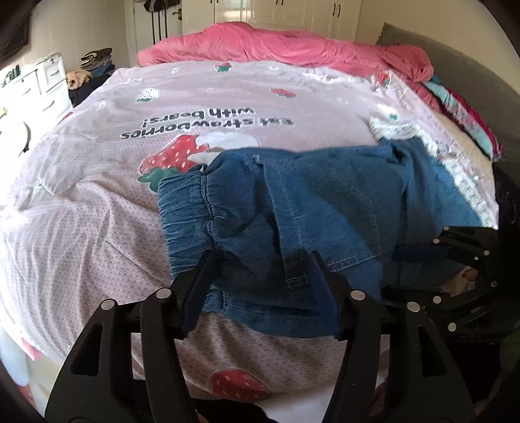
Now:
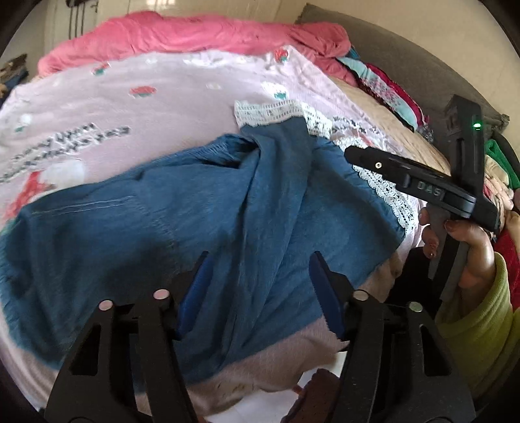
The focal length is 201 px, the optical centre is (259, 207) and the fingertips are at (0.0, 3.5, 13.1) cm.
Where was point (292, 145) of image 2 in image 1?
[423, 158]
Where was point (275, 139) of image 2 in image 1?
[410, 152]
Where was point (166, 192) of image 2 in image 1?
[362, 172]
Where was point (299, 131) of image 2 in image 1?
[422, 148]
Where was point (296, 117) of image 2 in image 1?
[416, 137]
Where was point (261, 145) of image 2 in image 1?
[407, 154]
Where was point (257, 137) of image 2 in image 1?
[402, 148]
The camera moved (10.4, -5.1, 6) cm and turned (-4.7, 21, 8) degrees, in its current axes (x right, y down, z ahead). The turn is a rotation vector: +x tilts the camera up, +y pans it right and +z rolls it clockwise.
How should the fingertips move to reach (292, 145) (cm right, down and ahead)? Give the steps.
Match in image 1: (423, 158)
Lens distortion: too large to triangulate
Depth ≈ 23.8 cm
Right of the camera ≈ 4.1 cm
Down from the camera ≈ -7.7 cm
Offset = (right, down, depth) - fingertips = (4.1, -7.7, 23.8) - (0.0, 3.5, 13.1) = (4.1, -11.2, 10.7) cm
If I closed now, would that point be between the fingertips? no
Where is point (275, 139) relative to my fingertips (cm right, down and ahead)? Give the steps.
Match in image 1: (410, 152)
Lens distortion: too large to triangulate
Depth ≈ 23.7 cm
Right of the camera ≈ 1.9 cm
Down from the camera ≈ -8.3 cm
Offset = (right, down, depth) - fingertips = (1.9, -8.3, 23.7) - (0.0, 3.5, 13.1) = (1.9, -11.8, 10.6) cm
If I closed now, would that point be between the fingertips? no
